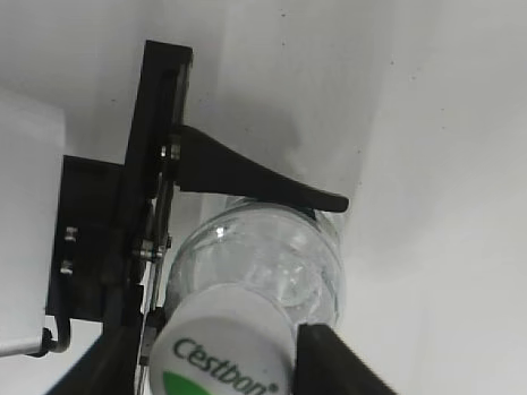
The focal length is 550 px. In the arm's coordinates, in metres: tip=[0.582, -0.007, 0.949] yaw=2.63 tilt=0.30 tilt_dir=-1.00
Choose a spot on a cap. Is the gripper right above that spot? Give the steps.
Cap: at (220, 380)
Spot straight below the gripper: (215, 367)
Error right in the image ≈ 0.003 m
Error up in the image ≈ 0.002 m
Image right, in the arm's axes = (cos(yaw), sin(yaw)) = (cos(2.63), sin(2.63)) = (-0.872, 0.490)
Image up, in the arm's axes = (-sin(yaw), cos(yaw)) = (-0.490, -0.872)
Move = error right × image right + error up × image up = 0.003 × (-0.872, 0.490) + 0.002 × (-0.490, -0.872) = (-0.004, 0.000) m
Target = tip + move = (0.582, -0.007) + (-0.004, 0.000) = (0.578, -0.007) m
Length of the move = √((-0.004)² + 0.000²) = 0.004 m
Lined up (within 0.02 m)? 0.004 < 0.02, so yes
